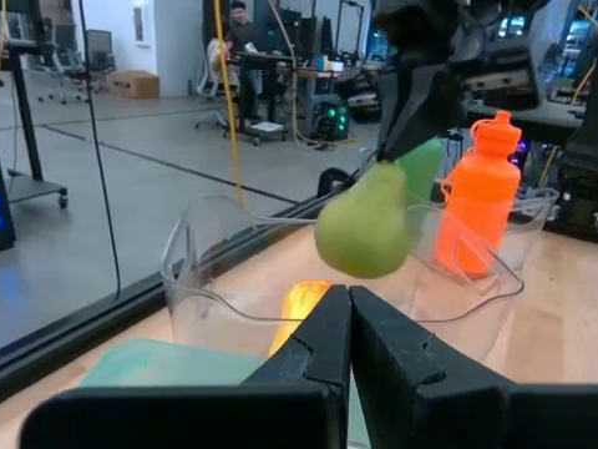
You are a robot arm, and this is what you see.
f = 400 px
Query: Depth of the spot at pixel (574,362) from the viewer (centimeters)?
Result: About 36.3 cm from the camera.
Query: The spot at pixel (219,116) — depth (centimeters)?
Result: The camera is 509.8 cm from the spot at pixel (219,116).
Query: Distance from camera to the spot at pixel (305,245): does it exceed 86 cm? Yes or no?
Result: no
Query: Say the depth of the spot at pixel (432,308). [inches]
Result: I'd say 16.8 in.
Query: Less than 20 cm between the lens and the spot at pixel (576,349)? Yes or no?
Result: no
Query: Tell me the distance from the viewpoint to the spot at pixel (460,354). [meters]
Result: That's 0.067 m.
